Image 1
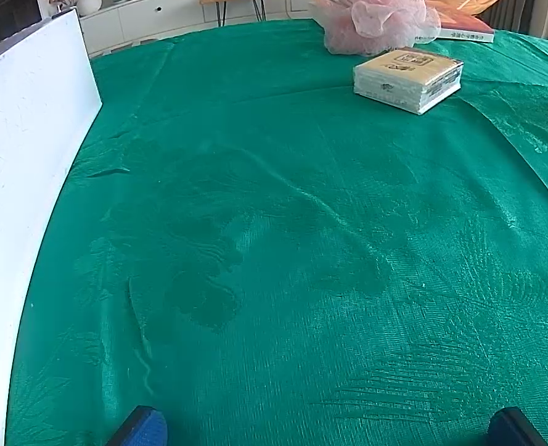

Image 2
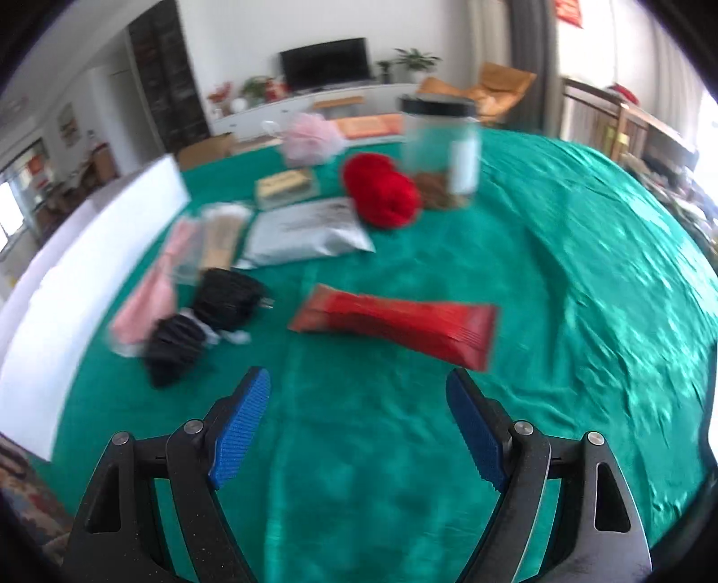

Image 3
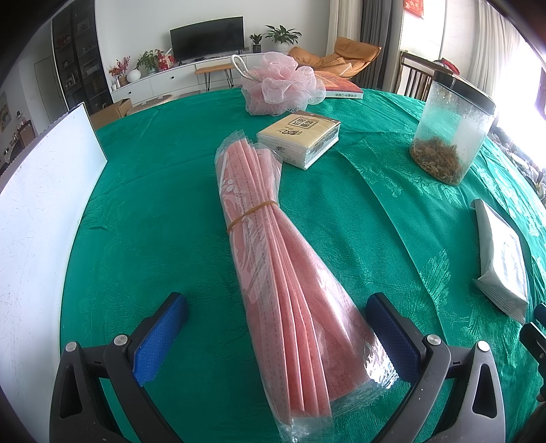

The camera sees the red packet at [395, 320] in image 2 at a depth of 14.8 centimeters.
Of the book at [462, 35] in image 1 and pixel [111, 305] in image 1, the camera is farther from the book at [462, 35] in image 1.
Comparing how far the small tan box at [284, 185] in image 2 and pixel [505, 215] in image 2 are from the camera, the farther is the small tan box at [284, 185] in image 2.
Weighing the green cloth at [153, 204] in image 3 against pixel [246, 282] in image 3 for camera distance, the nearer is pixel [246, 282] in image 3.
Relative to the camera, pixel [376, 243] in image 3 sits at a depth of 13.4 centimeters.
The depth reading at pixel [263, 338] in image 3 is 7.6 centimeters.
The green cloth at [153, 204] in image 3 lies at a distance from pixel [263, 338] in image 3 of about 14.5 centimeters.
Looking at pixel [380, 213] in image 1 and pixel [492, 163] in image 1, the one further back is pixel [492, 163] in image 1.
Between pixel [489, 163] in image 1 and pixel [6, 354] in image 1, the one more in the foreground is pixel [6, 354] in image 1.
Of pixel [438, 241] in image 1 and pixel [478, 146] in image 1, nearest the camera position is pixel [438, 241] in image 1.
